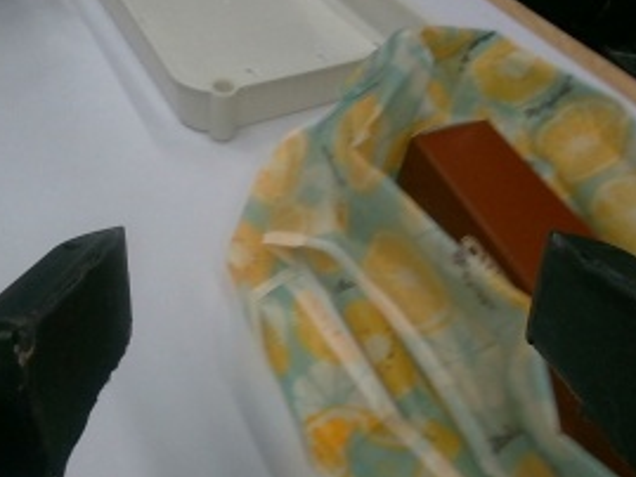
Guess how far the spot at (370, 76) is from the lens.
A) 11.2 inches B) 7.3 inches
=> A) 11.2 inches
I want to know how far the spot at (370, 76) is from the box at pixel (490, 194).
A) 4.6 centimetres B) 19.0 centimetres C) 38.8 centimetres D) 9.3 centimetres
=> D) 9.3 centimetres
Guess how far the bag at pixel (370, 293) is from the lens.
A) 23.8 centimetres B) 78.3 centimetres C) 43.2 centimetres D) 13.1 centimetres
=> A) 23.8 centimetres
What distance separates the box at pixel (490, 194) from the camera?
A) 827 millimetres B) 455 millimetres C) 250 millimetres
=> C) 250 millimetres
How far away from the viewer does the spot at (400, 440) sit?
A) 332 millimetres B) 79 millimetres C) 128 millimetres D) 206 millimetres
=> D) 206 millimetres
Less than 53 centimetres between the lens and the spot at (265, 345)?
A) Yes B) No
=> A) Yes
